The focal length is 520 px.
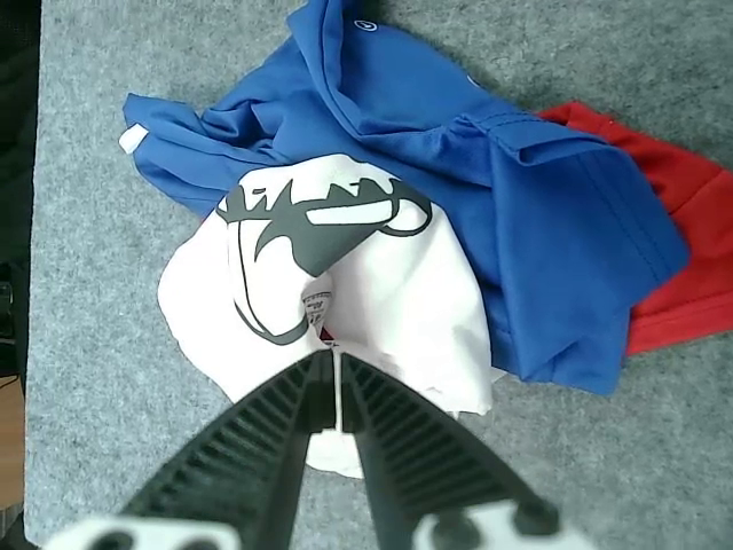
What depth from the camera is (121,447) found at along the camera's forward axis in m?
0.362

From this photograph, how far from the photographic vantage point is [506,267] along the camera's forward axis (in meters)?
0.222

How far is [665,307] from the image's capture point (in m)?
0.240

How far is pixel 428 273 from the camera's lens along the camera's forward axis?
8.59 inches

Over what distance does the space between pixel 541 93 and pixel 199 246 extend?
0.188 metres

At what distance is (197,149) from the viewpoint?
0.894 ft

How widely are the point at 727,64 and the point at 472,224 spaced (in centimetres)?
13.9

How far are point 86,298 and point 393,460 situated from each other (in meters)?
0.346

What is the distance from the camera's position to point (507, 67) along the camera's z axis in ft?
0.878

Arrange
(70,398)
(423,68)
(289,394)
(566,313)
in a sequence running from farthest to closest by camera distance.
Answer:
1. (70,398)
2. (423,68)
3. (566,313)
4. (289,394)

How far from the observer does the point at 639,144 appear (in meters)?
0.235

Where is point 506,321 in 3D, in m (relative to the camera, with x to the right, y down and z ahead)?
(0.064, 0.020, 0.232)

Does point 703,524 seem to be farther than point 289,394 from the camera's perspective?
Yes

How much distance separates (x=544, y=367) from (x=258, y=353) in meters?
0.124

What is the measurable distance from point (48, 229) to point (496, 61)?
33.4 centimetres

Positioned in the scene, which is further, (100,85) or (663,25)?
(100,85)

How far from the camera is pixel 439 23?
0.920 feet

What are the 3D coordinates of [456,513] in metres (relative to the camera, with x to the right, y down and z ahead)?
(0.014, 0.036, 0.080)

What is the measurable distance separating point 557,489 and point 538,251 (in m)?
0.127

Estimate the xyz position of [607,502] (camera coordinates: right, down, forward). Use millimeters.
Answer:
(118, 110, 252)

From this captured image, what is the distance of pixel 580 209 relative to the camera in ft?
0.702

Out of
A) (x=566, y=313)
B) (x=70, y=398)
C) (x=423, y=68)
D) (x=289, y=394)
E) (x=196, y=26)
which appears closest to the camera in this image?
(x=289, y=394)

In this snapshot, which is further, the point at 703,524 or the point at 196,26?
the point at 196,26
